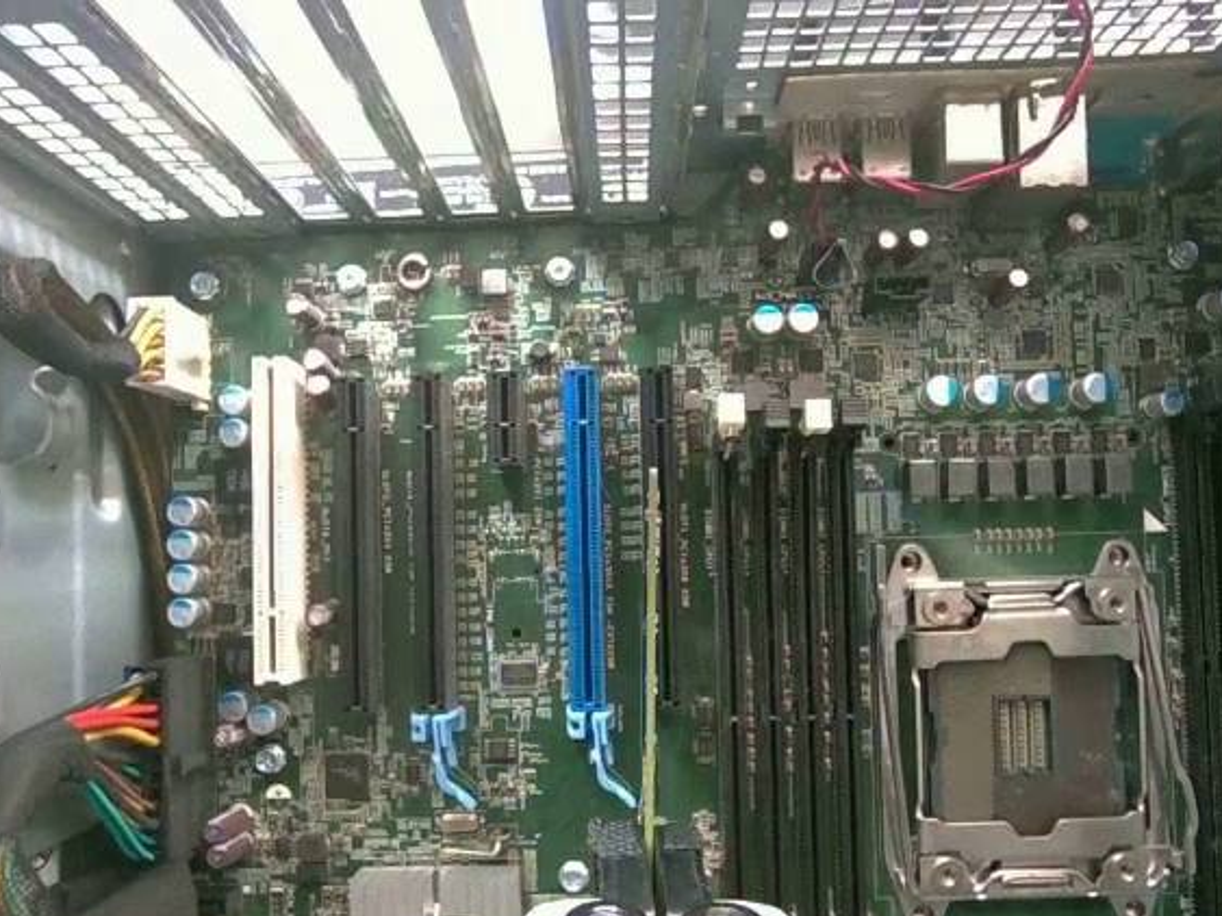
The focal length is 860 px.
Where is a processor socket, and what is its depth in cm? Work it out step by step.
Position in the image: (1025, 710)
Endpoints: (1032, 580), (1038, 897)
Size in the image = √((1038 - 1032)² + (897 - 580)²) = 317 px
Actual size ≈ 8.3 cm
Distance from the camera = focal length · actual size / size in the image = 860 · 8.3 / 317 = 22.5 cm
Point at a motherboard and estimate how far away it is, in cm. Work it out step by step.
Position in the image: (749, 526)
Endpoints: (172, 592), (1181, 598)
Size in the image = √((1181 - 172)² + (598 - 592)²) = 1009 px
Actual size ≈ 27.2 cm
Distance from the camera = focal length · actual size / size in the image = 860 · 27.2 / 1009 = 23.2 cm
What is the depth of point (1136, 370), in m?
0.23
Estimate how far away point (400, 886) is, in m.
0.23
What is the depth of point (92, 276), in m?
0.22
